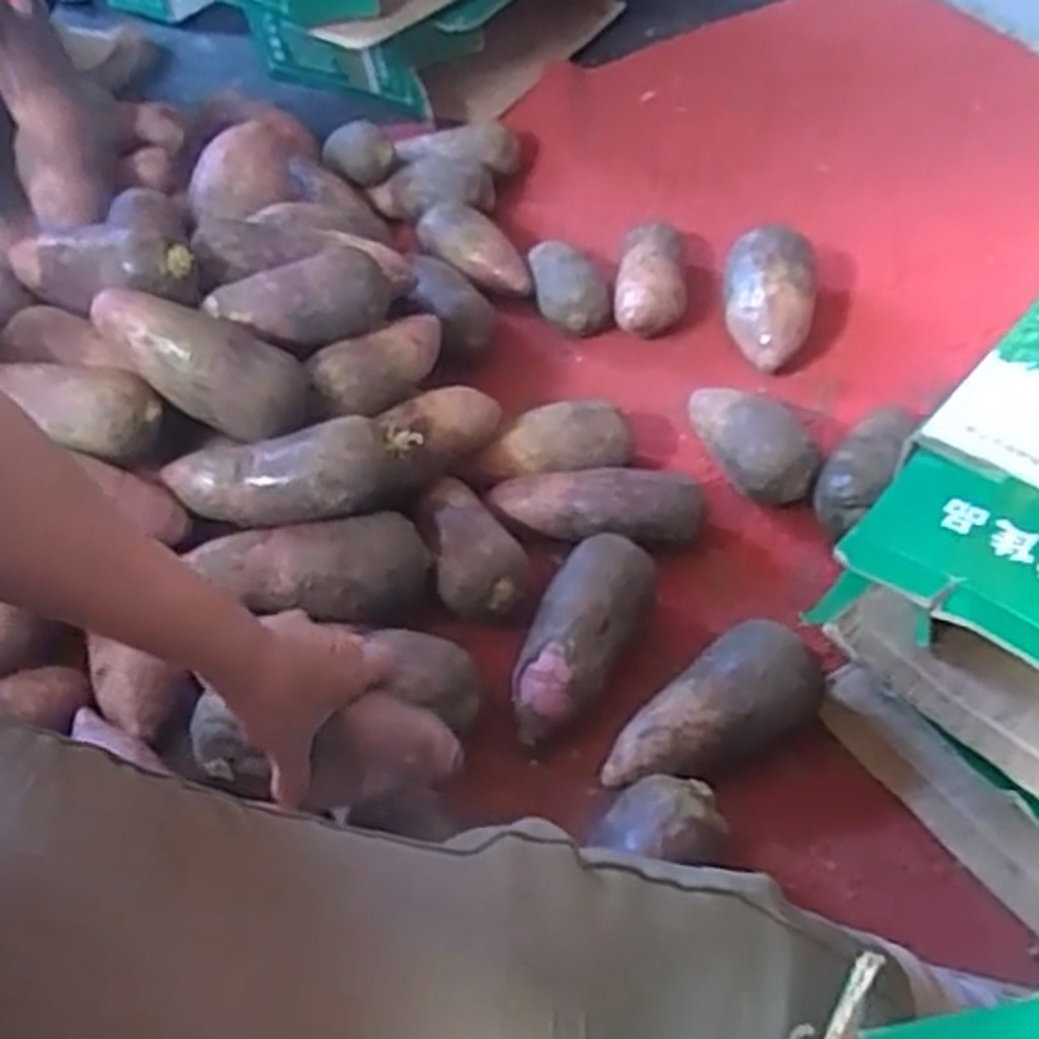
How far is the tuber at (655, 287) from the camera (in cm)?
107.8
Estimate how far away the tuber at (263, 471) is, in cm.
79.8
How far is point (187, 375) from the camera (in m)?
0.783
